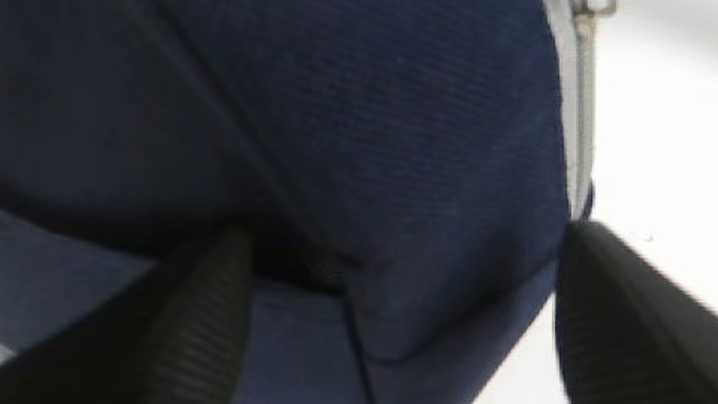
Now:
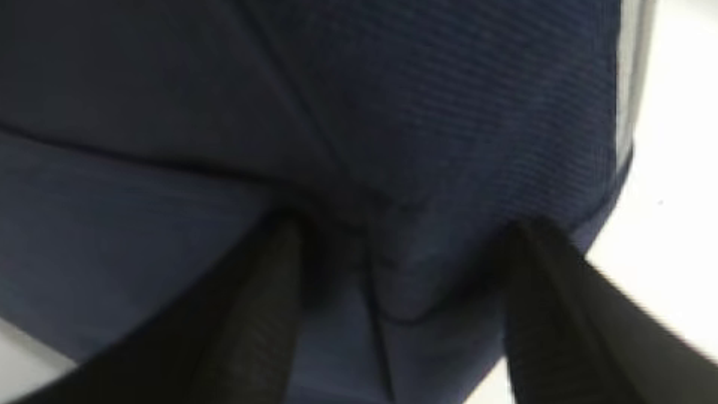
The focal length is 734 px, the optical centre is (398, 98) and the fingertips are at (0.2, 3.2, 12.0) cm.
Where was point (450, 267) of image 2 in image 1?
[428, 312]
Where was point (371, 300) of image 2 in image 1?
[356, 345]
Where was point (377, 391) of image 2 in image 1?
out of view
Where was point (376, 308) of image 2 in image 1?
[361, 353]
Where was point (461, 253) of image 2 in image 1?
[436, 299]
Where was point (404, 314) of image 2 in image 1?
[389, 355]
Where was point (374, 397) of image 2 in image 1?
out of view
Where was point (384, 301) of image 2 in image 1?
[369, 345]
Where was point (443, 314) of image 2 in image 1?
[427, 352]
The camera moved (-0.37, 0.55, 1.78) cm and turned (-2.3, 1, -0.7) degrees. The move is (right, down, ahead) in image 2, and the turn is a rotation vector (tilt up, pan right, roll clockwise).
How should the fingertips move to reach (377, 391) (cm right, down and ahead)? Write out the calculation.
Same point in image 1: out of view, so can't triangulate
Estimated depth ≈ 13.6 cm
Right of the camera = (x - centre x) × depth / focal length = (377 - 398) × 13.6 / 734 = -0.4 cm
Down from the camera = (y - centre y) × depth / focal length = (391 - 98) × 13.6 / 734 = 5.4 cm
Offset = (right, down, depth) - fingertips = (-0.4, 5.4, 13.6) - (0.2, 3.2, 12.0) = (-0.6, 2.2, 1.6) cm
Between the fingers? no
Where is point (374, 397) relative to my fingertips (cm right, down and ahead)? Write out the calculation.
Same point in image 1: out of view, so can't triangulate
Estimated depth ≈ 13.8 cm
Right of the camera = (x - centre x) × depth / focal length = (374 - 398) × 13.8 / 734 = -0.5 cm
Down from the camera = (y - centre y) × depth / focal length = (397 - 98) × 13.8 / 734 = 5.6 cm
Offset = (right, down, depth) - fingertips = (-0.5, 5.6, 13.8) - (0.2, 3.2, 12.0) = (-0.7, 2.4, 1.8) cm
Between the fingers? no
